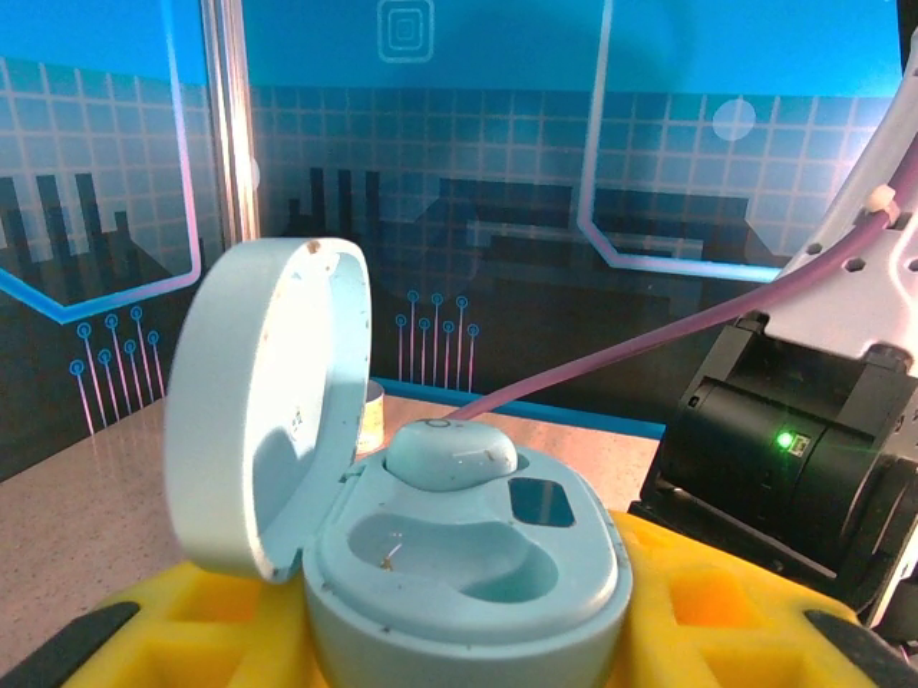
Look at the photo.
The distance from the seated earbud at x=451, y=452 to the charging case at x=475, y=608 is 32 mm.
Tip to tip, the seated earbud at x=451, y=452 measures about 20 mm.
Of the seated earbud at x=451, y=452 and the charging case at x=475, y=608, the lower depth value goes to the charging case.
